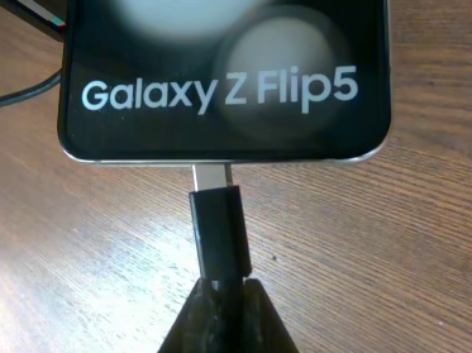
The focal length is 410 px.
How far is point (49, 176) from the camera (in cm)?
35.0
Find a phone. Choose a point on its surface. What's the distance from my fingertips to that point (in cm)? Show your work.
Where the fingertips would meet: pixel (235, 297), depth ~ 9.5 cm
Phone: pixel (228, 46), depth ~ 8.5 cm
Forward = object depth - fingertip depth = 8.5 - 9.5 = -1.0 cm
Right of the fingertips ~ -0.2 cm
Down from the fingertips ~ -5.6 cm
Total distance = sqrt(forward**2 + right**2 + down**2) = sqrt((-1.0)**2 + (-0.2)**2 + (-5.6)**2) = 5.7 cm
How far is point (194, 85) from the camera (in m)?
0.086
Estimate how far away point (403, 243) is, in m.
0.168
